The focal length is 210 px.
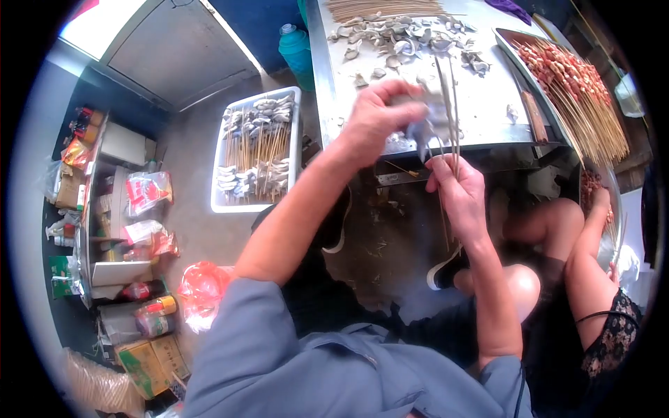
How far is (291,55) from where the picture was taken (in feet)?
2.18

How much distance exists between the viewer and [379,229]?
78.7 centimetres

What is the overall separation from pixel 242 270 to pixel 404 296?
0.64 metres

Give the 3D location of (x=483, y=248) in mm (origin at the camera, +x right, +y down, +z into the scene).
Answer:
(187, 43, 216)

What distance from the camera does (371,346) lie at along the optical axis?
11.45 inches

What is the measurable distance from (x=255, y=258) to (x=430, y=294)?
0.67 metres

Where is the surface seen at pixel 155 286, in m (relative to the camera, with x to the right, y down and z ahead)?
(-1.088, 0.443, 0.911)

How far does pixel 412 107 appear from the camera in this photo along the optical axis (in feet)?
0.69

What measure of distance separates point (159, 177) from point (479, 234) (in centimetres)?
145.9

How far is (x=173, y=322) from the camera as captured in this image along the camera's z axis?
935 millimetres

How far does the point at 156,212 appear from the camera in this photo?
98.0 cm

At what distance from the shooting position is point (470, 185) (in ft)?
0.73

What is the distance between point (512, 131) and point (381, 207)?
22.04 inches

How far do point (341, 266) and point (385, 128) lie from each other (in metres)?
0.66

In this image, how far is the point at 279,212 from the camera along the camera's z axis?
0.27 m

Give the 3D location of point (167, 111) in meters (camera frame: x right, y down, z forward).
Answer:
(-1.103, -0.689, 0.978)

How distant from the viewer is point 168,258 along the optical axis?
0.96m
